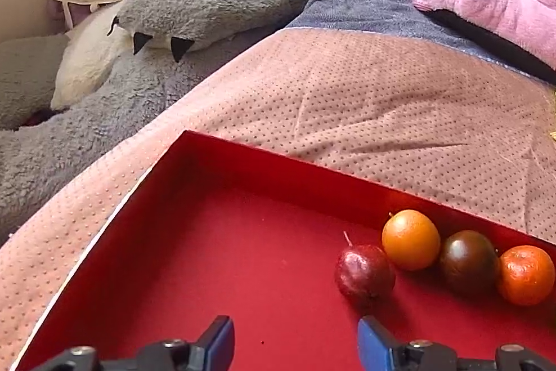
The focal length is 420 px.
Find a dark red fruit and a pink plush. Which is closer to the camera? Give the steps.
Dark red fruit: at (364, 270), depth ≈ 20.9 cm
Pink plush: at (515, 1), depth ≈ 44.8 cm
Comparison: 20.9 < 44.8
Closer: dark red fruit
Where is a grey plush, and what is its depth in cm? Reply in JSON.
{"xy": [8, 148], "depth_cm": 56.6}
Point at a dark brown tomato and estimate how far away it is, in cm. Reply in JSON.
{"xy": [468, 262], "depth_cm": 22.6}
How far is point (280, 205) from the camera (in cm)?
26.5
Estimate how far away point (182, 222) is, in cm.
24.2
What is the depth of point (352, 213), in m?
0.26
